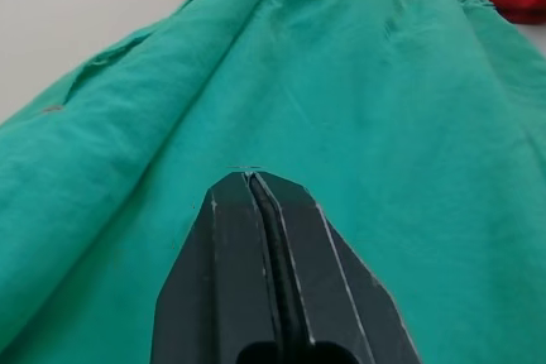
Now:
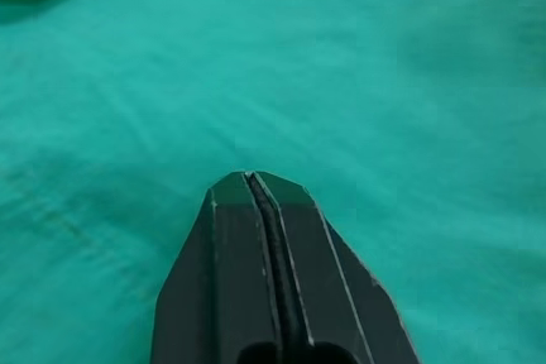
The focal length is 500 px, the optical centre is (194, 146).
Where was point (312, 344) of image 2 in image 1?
on the gripper
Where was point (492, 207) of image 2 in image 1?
hidden
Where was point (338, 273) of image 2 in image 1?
on the gripper
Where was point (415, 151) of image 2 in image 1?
hidden
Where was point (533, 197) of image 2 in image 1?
hidden
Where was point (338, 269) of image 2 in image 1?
on the gripper
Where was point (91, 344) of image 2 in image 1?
out of view
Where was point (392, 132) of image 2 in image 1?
hidden
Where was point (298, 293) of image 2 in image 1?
on the gripper
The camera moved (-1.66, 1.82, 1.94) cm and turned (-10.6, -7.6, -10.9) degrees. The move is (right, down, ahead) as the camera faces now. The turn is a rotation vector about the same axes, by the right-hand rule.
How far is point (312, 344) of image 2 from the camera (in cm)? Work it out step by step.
In image 1: it moves with the camera, so can't triangulate
Estimated depth ≈ 5.6 cm
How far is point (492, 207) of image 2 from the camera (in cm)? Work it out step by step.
In image 1: hidden, so can't triangulate
Estimated depth ≈ 9.5 cm
